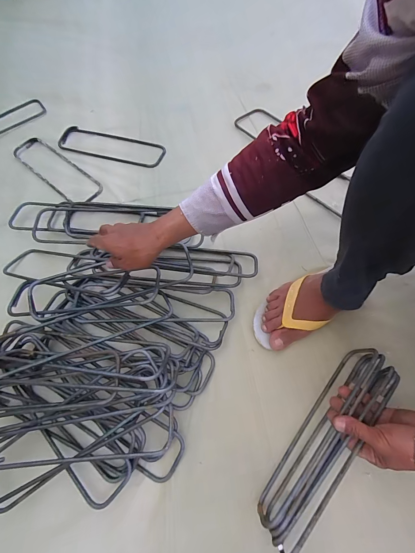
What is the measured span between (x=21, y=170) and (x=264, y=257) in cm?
67.1

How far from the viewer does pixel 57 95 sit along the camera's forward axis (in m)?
0.861

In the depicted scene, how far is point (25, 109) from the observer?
0.843 metres

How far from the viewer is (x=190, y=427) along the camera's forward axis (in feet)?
1.551

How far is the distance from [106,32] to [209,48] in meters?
0.392

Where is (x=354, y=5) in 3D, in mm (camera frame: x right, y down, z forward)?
(636, -1171, 1210)

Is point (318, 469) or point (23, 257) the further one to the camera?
point (23, 257)

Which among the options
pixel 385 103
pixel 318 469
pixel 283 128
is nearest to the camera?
pixel 385 103

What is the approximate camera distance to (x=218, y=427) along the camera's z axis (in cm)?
47.6

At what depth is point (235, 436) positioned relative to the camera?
0.469m

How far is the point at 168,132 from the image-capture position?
77.8 cm

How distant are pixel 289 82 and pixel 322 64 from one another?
195 millimetres

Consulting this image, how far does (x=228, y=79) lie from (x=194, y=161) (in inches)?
27.49

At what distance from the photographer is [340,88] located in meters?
0.254

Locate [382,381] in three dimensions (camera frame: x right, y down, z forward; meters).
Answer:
(0.268, 0.160, 0.428)

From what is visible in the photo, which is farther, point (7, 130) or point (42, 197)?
point (7, 130)

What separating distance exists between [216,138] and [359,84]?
1.960 feet

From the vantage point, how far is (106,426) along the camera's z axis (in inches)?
16.96

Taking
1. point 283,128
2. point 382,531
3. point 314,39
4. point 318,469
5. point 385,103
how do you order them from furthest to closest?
point 314,39 > point 382,531 > point 318,469 > point 283,128 > point 385,103

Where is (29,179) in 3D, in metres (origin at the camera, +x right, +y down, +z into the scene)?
(-0.461, -0.252, 0.727)

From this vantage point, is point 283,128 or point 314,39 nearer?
point 283,128

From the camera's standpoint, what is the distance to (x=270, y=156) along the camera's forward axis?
34.6cm

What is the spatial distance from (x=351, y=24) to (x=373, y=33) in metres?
1.458
